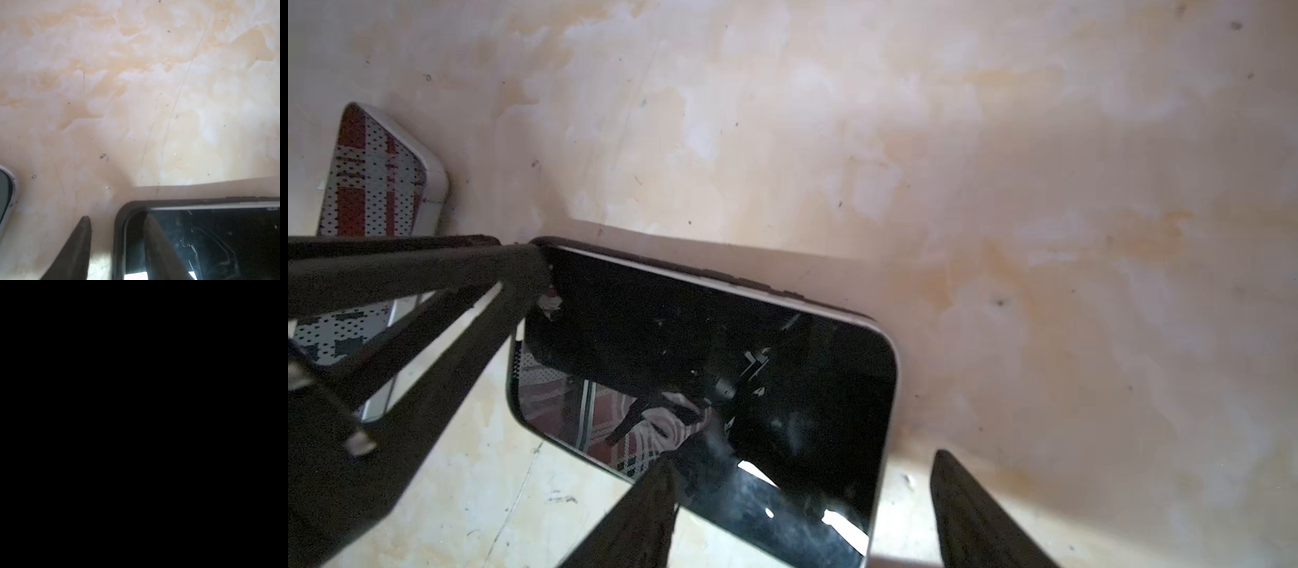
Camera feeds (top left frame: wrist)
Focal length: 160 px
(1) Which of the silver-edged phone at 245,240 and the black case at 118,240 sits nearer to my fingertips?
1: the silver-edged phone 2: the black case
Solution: 2: the black case
